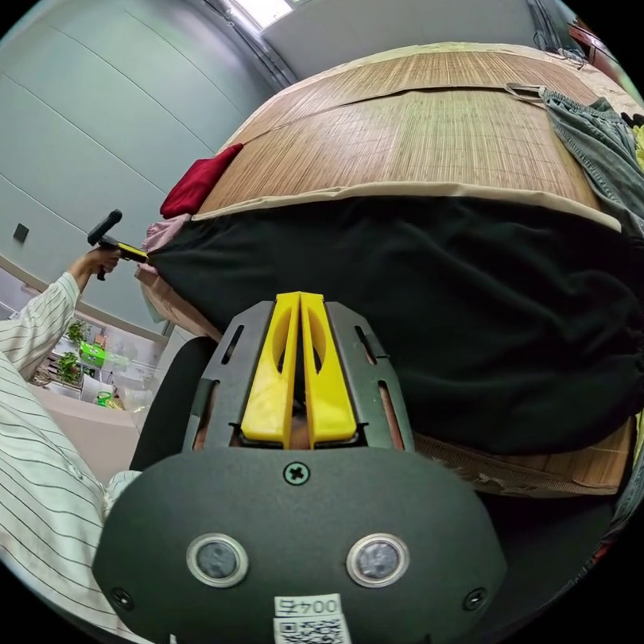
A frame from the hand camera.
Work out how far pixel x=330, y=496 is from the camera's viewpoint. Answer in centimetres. 4.3 cm
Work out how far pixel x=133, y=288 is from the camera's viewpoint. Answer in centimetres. 129.2 cm
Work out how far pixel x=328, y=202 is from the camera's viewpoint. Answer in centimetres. 34.2 cm
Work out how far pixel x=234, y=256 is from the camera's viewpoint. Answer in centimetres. 41.8 cm
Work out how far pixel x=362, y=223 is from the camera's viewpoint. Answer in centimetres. 29.9 cm
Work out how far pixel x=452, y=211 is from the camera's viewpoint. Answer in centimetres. 23.1 cm
